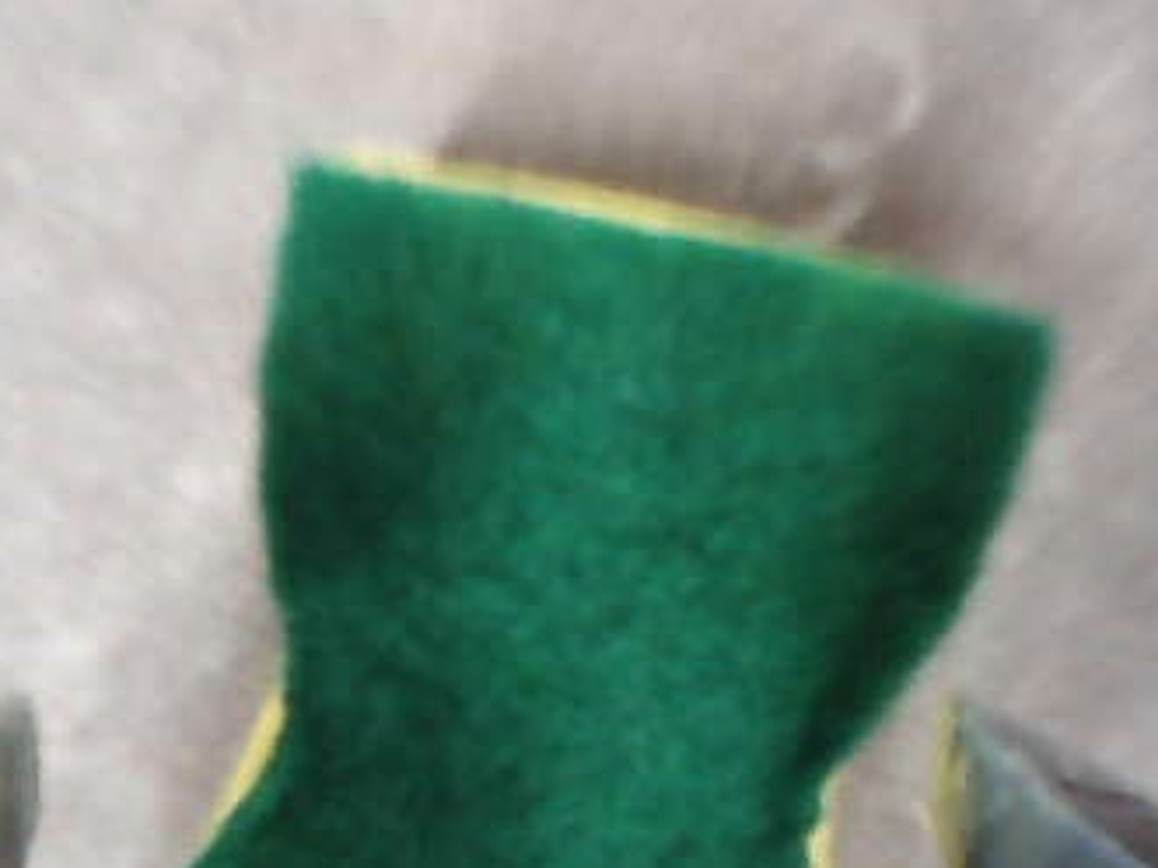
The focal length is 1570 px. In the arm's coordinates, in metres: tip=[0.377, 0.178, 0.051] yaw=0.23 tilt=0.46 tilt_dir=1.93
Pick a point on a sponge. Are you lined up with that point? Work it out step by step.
Sponge: at (582, 785)
Where the gripper would land: (488, 737)
Error right in the picture ≈ 0.008 m
Error up in the picture ≈ -0.003 m
Picture right, in the arm's axes = (cos(yaw), sin(yaw)) = (cos(0.23), sin(0.23)) = (0.974, 0.228)
Picture up, in the arm's axes = (-sin(yaw), cos(yaw)) = (-0.228, 0.974)
Move = error right * picture right + error up * picture up = 0.008 * (0.974, 0.228) + (-0.003) * (-0.228, 0.974) = (0.008, -0.001) m
Goal = tip + move = (0.377, 0.178) + (0.008, -0.001) = (0.385, 0.177) m
Length of the move = sqrt(0.008^2 + (-0.001)^2) = 0.008 m
Lined up (within 0.02 m)? 0.008 < 0.02, so yes
